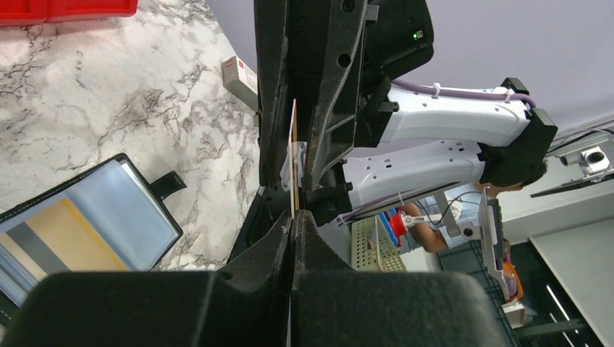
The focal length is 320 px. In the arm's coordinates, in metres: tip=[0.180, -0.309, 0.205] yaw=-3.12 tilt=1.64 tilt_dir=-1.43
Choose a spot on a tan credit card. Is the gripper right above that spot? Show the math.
Tan credit card: at (56, 243)
Spot straight below the gripper: (45, 309)
Offset right in the image ≈ -0.022 m (measured parallel to the ground, though from here the point appears right of the landing spot)
Offset up in the image ≈ 0.034 m
Image right, in the arm's axes = (cos(yaw), sin(yaw)) = (cos(-3.12), sin(-3.12)) = (-1.000, -0.022)
Image up, in the arm's axes = (-sin(yaw), cos(yaw)) = (0.022, -1.000)
Move = offset right · image right + offset up · image up = -0.022 · (-1.000, -0.022) + 0.034 · (0.022, -1.000) = (0.023, -0.034) m
Goal = tip + move = (0.180, -0.309) + (0.023, -0.034) = (0.203, -0.343) m
Length of the move = √(0.023² + (-0.034)²) = 0.041 m
Lined up (within 0.02 m)? 0.041 ≥ 0.02, so no
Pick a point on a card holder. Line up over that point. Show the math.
Card holder: at (96, 225)
Spot straight below the gripper: (45, 309)
Offset right in the image ≈ -0.006 m (measured parallel to the ground, though from here the point appears right of the landing spot)
Offset up in the image ≈ 0.063 m
Image right, in the arm's axes = (cos(yaw), sin(yaw)) = (cos(-3.12), sin(-3.12)) = (-1.000, -0.022)
Image up, in the arm's axes = (-sin(yaw), cos(yaw)) = (0.022, -1.000)
Move = offset right · image right + offset up · image up = -0.006 · (-1.000, -0.022) + 0.063 · (0.022, -1.000) = (0.007, -0.063) m
Goal = tip + move = (0.180, -0.309) + (0.007, -0.063) = (0.187, -0.372) m
Length of the move = √(0.007² + (-0.063)²) = 0.063 m
Lined up before the move (within 0.02 m)? 0.063 ≥ 0.02, so no
